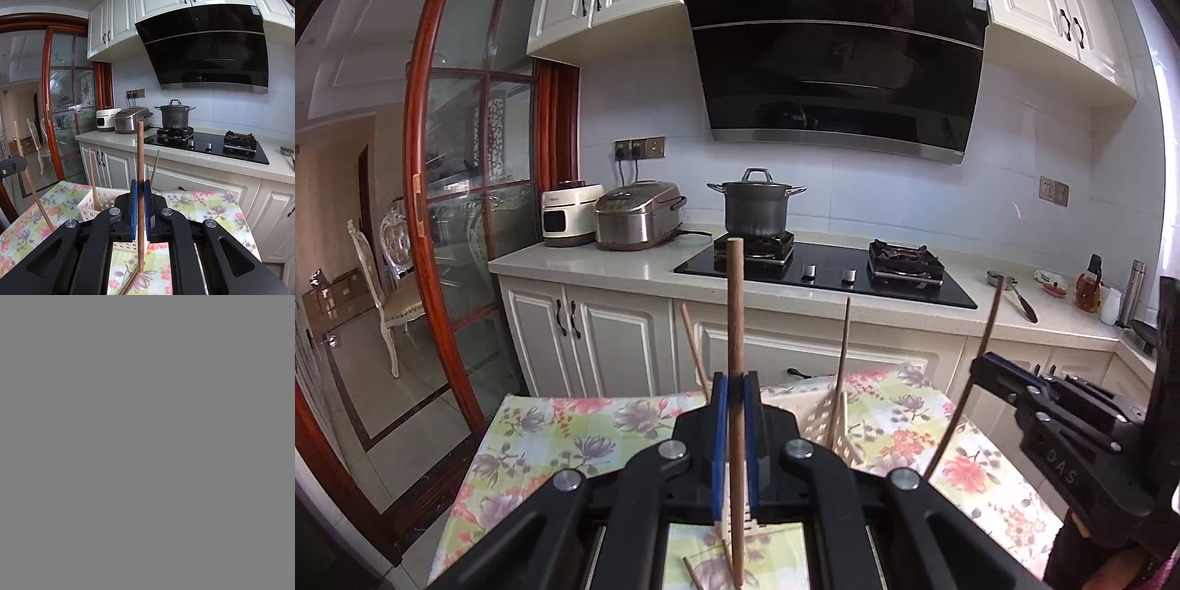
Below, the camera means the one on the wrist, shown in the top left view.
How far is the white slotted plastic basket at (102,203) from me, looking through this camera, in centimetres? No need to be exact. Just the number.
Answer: 33
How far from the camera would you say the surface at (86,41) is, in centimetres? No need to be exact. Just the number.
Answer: 126
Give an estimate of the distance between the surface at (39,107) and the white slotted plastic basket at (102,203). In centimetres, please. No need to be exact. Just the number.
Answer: 529
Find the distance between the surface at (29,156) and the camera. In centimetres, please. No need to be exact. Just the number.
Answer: 319
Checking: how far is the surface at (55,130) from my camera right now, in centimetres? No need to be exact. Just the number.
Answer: 124
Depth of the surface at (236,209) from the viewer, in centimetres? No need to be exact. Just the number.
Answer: 39
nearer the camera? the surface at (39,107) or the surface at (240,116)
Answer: surface at (240,116)
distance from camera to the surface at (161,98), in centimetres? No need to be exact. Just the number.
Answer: 129
